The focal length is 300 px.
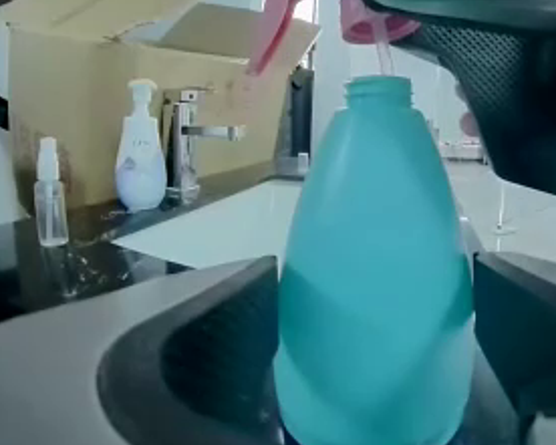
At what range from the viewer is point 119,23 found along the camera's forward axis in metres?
0.431

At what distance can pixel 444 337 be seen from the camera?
79 mm

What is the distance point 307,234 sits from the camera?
0.089m

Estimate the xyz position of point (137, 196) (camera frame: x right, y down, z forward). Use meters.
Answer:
(-0.186, -0.027, 0.416)

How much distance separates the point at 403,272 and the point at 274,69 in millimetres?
768

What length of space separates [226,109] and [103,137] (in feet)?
0.858

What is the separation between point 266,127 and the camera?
814 millimetres

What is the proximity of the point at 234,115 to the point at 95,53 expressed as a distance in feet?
1.035

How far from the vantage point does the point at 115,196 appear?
1.592ft

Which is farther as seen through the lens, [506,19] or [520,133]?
[520,133]

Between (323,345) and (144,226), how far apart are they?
0.361 meters

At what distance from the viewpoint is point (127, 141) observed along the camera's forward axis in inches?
15.65

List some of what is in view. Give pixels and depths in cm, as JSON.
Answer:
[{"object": "bottle", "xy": [371, 266], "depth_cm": 7.8}]

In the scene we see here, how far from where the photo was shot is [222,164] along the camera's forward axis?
707mm

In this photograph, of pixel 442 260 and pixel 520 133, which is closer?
pixel 442 260

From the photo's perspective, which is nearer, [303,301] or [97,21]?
[303,301]

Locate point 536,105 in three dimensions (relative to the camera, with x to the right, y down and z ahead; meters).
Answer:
(0.107, -0.042, 0.090)

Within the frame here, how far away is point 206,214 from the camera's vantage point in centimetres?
46.9
